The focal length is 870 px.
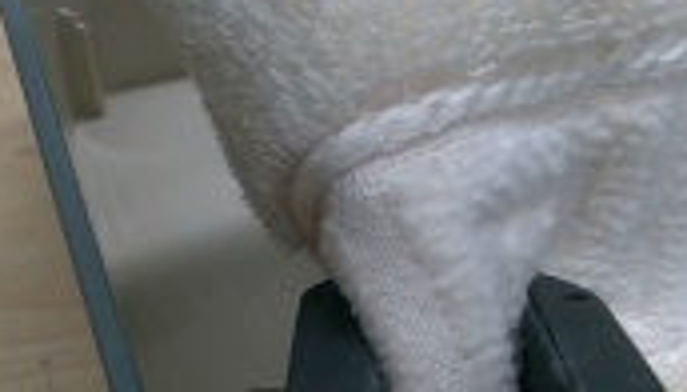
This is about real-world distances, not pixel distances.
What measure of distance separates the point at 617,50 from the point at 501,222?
2.5 centimetres

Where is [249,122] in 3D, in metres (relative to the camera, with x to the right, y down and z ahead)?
(-0.010, -0.008, 0.093)

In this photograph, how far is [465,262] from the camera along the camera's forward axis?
0.090 meters

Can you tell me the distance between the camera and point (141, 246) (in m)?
0.263

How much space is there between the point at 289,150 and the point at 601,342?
37 millimetres

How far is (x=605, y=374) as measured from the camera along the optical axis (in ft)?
0.262

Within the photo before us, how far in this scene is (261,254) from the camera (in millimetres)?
266

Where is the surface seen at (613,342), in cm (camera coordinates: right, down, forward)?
(2.7, 1.5, 8.6)

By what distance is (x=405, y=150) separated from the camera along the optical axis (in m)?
0.091

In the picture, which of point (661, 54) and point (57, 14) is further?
point (57, 14)

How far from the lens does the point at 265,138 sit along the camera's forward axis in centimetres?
9.2

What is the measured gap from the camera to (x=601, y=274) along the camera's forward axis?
10.8cm

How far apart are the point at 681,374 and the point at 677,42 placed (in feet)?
0.135

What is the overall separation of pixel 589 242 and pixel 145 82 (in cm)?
22.7

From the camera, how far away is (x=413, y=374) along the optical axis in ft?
0.287

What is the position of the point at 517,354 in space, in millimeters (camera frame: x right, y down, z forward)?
(19, 17, 92)

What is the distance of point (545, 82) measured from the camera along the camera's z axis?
98 millimetres

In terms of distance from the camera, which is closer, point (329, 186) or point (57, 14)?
point (329, 186)

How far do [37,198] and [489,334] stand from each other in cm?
21.7
